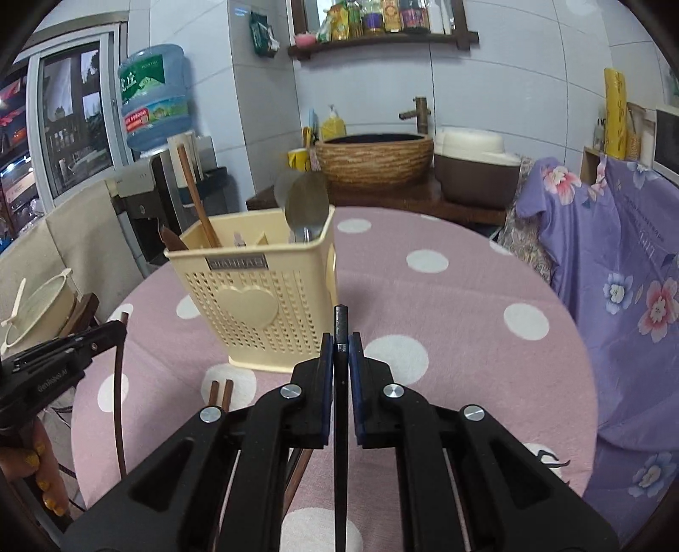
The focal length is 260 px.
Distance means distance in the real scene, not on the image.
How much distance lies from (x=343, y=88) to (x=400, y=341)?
3.428ft

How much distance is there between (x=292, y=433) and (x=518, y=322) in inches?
12.67

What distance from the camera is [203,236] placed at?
23.6 cm

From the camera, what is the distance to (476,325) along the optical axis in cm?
28.4

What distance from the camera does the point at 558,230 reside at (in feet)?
1.508

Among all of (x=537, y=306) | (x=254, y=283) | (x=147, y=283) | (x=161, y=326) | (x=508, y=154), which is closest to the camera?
(x=254, y=283)

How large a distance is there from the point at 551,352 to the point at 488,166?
430 mm

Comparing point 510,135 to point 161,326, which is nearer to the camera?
point 161,326

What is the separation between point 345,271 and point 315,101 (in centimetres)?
93.7

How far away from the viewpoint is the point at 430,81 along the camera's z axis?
2.495 ft

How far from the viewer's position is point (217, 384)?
0.247 metres

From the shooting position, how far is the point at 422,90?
0.795 meters

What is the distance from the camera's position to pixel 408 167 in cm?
66.5

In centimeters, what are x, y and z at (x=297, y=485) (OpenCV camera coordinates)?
(-3.5, 17.2, 15.9)

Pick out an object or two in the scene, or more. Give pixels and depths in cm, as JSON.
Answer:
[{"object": "pot", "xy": [475, 169], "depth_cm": 50.1}, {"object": "metal spoon", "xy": [307, 208], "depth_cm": 21.4}, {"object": "cream perforated utensil basket", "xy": [259, 306], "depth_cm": 20.3}, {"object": "woven basin", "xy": [374, 156], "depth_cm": 63.2}, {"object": "black chopstick", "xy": [340, 424], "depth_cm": 10.5}, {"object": "wooden utensil", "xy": [197, 199], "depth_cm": 22.4}]

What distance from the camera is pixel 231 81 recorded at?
628 millimetres

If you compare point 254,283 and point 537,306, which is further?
point 537,306

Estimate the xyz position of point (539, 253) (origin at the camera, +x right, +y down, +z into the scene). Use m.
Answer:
(0.517, -0.055, 0.534)
